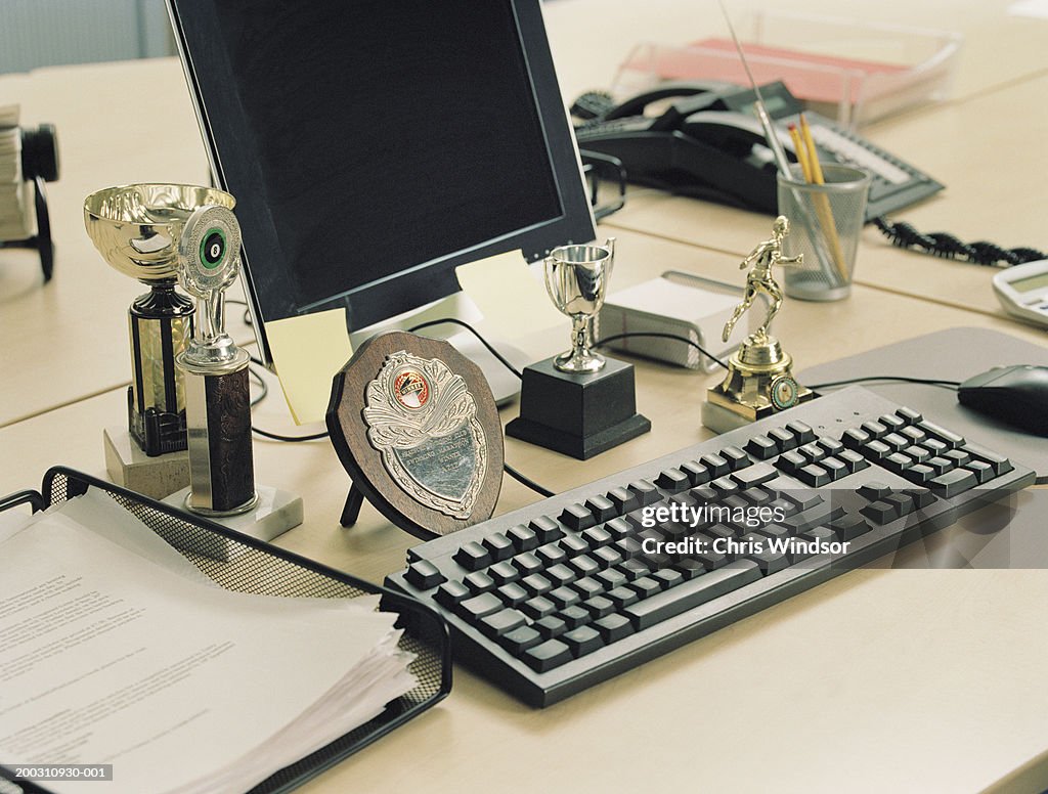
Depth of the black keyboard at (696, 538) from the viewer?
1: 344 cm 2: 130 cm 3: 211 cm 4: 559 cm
2

